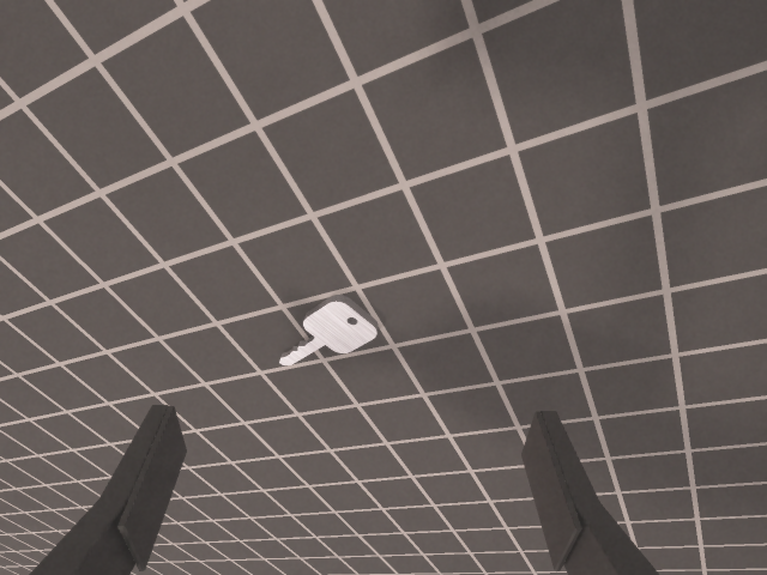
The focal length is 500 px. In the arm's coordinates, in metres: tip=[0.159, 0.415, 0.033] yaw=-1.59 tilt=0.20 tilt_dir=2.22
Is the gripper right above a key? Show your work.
Key: pixel (333, 328)
Spot straight below the gripper: (388, 278)
Error right in the picture ≈ -0.019 m
Error up in the picture ≈ -0.025 m
Picture right, in the arm's axes = (cos(yaw), sin(yaw)) = (cos(-1.59), sin(-1.59)) = (-0.019, -1.000)
Picture up, in the arm's axes = (-sin(yaw), cos(yaw)) = (1.000, -0.019)
Move = error right × picture right + error up × picture up = -0.019 × (-0.019, -1.000) + (-0.025) × (1.000, -0.019) = (-0.025, 0.019) m
Goal = tip + move = (0.159, 0.415) + (-0.025, 0.019) = (0.134, 0.434) m
Distance to move = √((-0.025)² + 0.019²) = 0.031 m
Lined up (within 0.02 m)? 0.031 ≥ 0.02, so no
